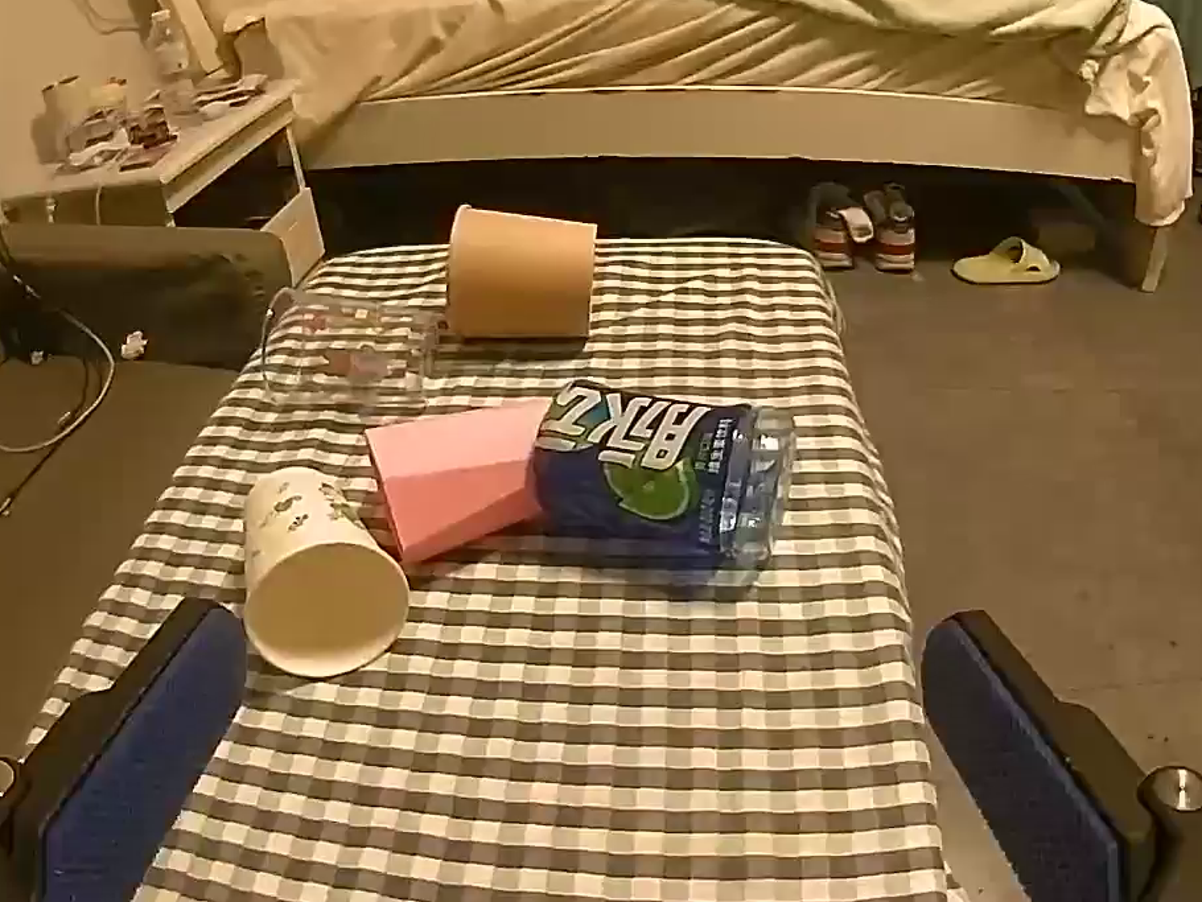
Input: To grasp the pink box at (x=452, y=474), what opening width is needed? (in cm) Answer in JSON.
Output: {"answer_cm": 6.9}
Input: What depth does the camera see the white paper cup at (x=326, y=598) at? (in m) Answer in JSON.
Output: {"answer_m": 0.317}
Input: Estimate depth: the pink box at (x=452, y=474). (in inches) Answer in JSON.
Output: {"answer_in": 14.2}
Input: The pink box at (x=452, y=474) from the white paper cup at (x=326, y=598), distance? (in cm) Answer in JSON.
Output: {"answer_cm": 8.1}
